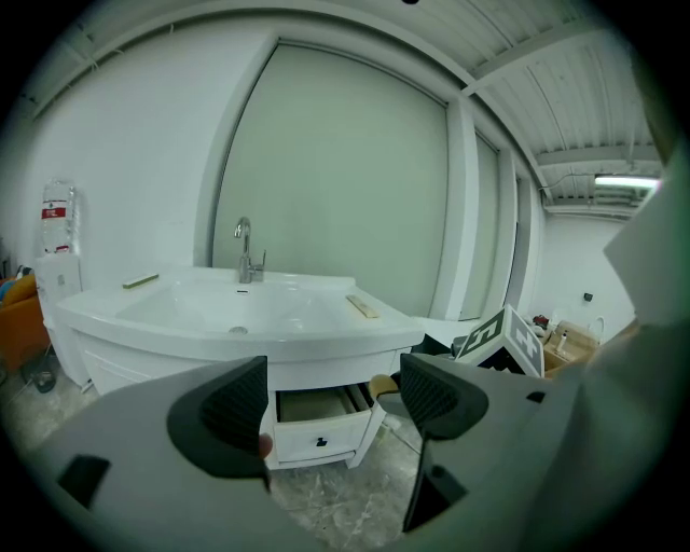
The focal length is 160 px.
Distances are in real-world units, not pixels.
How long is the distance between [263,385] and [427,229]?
4.249ft

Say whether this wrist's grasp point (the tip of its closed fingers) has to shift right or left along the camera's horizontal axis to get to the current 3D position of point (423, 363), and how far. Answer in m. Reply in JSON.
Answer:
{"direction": "right", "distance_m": 0.033}

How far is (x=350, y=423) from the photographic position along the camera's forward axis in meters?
0.386

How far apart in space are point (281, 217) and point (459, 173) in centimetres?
136.3

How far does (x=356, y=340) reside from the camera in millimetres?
313

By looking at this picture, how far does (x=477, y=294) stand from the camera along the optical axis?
4.810 ft

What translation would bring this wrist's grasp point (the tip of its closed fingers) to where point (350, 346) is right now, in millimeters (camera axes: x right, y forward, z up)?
(9, 202, -90)

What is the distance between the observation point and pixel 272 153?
70.8 cm

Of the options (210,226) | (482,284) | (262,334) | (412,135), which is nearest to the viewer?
(262,334)

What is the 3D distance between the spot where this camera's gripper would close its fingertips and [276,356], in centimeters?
21.7

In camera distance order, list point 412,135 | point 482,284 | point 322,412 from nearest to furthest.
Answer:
point 322,412 < point 412,135 < point 482,284

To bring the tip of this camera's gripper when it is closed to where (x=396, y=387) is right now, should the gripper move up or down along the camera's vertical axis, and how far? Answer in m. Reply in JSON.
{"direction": "down", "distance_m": 0.116}

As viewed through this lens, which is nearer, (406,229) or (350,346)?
(350,346)

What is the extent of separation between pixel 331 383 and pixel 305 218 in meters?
0.764

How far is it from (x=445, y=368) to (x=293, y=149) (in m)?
1.042

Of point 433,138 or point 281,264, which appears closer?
point 281,264

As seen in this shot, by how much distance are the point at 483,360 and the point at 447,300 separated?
1243 mm

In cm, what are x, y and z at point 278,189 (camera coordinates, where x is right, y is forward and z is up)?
(-33.3, 75.9, 44.9)

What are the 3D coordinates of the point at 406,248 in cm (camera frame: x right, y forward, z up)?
(44.4, 107.4, 18.6)

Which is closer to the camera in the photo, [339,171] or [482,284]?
[339,171]

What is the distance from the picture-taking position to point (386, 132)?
0.872 metres

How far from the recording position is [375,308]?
544 mm

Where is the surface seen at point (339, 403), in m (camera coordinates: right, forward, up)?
(-0.014, 0.550, -0.511)

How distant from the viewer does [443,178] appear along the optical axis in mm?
1085

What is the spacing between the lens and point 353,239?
0.938 meters

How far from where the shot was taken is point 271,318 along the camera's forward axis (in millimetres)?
592

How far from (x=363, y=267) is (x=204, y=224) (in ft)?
2.921
